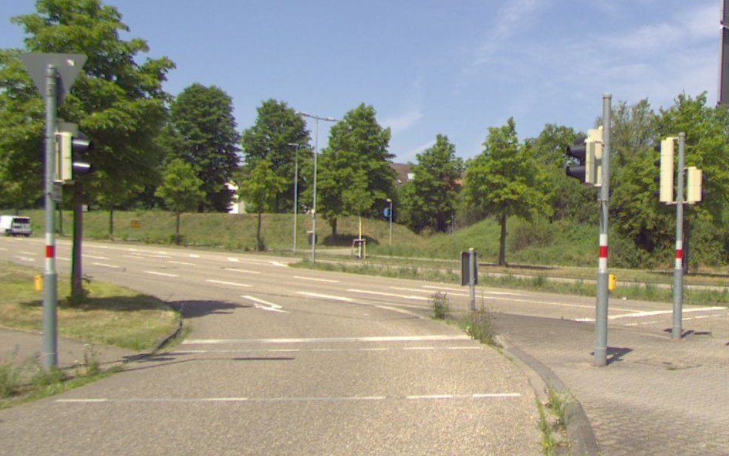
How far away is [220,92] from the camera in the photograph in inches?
3248

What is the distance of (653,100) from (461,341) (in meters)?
50.3

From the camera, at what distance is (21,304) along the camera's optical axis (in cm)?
1844

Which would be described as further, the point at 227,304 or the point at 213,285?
the point at 213,285

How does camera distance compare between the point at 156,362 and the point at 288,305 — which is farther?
the point at 288,305

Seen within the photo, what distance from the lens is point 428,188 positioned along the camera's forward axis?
6765 centimetres

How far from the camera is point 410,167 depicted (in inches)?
2736

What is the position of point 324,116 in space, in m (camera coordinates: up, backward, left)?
(5.27, -38.39, 1.86)

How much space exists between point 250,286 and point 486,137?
20.1 m

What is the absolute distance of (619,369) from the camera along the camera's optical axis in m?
9.35

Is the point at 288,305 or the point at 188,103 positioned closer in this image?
the point at 288,305

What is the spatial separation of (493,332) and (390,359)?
8.34 feet

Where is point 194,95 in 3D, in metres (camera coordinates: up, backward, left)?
(12.88, -80.85, 16.97)

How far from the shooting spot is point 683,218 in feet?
148

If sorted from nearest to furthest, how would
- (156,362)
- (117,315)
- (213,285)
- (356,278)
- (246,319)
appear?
1. (156,362)
2. (117,315)
3. (246,319)
4. (213,285)
5. (356,278)

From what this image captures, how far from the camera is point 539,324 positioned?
14.6m

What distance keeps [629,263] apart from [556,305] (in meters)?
26.8

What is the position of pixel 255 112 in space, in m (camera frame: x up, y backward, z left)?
(10.82, -77.22, 10.36)

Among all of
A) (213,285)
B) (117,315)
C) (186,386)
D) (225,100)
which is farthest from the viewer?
(225,100)

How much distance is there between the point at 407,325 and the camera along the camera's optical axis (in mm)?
15436

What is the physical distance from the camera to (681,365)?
9671mm

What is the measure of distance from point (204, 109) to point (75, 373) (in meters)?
73.0

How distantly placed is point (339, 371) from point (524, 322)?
20.5 feet
